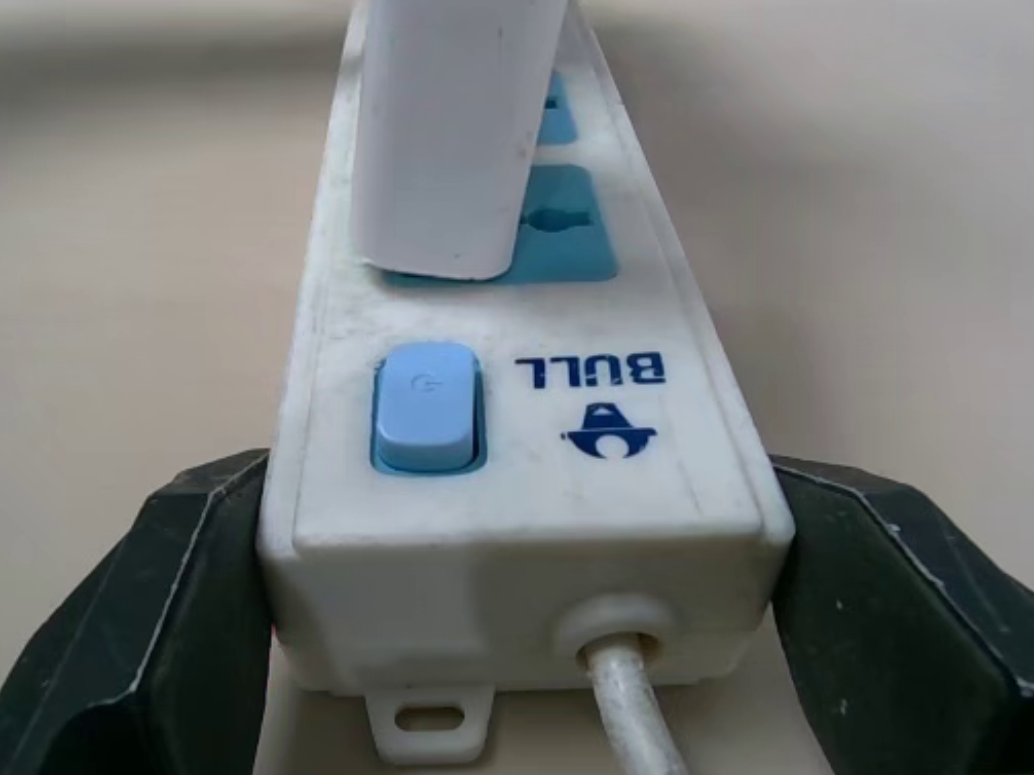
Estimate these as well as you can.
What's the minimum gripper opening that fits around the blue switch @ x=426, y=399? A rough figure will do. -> ~1 centimetre.
